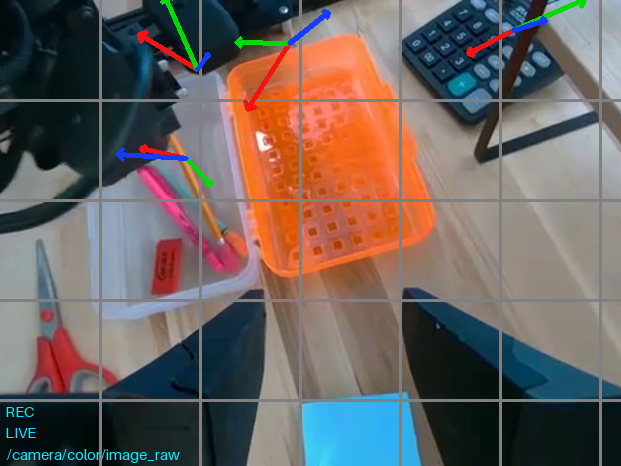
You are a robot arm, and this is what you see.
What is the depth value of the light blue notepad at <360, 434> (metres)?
0.285 m
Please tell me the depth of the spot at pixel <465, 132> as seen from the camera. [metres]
0.369 m
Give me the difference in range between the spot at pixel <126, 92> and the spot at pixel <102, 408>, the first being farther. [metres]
0.148 m
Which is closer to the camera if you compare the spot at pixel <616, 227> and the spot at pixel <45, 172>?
the spot at pixel <616, 227>
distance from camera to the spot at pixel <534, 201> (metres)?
0.338 m
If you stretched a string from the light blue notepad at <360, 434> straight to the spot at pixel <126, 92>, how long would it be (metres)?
0.252 m
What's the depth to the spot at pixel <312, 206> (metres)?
0.356 m
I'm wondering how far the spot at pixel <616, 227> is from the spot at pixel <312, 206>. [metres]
0.234 m
